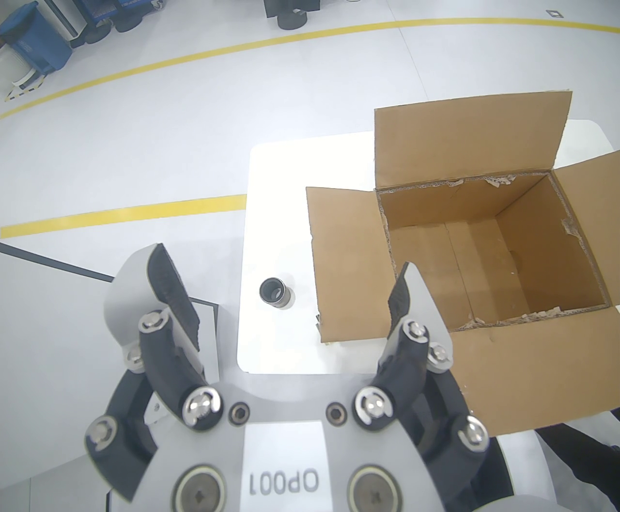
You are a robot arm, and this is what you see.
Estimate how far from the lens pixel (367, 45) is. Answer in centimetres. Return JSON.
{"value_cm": 166.0}

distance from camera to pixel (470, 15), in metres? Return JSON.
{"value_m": 1.659}

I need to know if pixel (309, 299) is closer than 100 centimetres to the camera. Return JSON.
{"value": true}

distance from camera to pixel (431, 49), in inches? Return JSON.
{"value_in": 61.7}

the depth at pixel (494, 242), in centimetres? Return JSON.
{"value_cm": 48.3}

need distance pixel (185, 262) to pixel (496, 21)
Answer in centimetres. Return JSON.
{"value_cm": 294.8}

